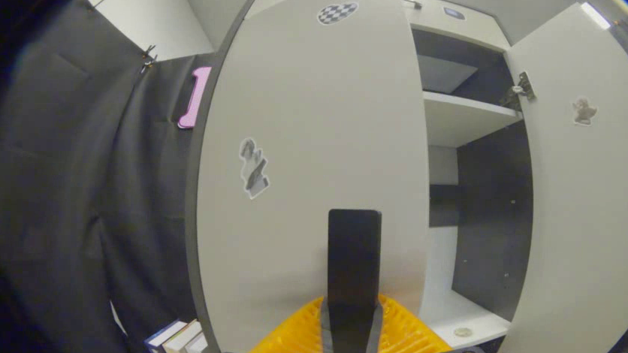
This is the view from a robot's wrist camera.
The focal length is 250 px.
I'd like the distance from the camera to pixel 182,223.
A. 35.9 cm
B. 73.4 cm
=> B.
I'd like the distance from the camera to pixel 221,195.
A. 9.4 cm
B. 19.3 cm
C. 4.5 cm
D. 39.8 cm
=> B.
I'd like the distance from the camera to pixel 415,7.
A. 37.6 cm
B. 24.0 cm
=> B.
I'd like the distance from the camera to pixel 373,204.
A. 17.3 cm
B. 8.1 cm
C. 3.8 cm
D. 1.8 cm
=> A.
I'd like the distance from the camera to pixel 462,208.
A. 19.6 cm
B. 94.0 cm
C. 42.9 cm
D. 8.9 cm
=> C.
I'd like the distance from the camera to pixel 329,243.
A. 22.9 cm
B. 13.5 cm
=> B.
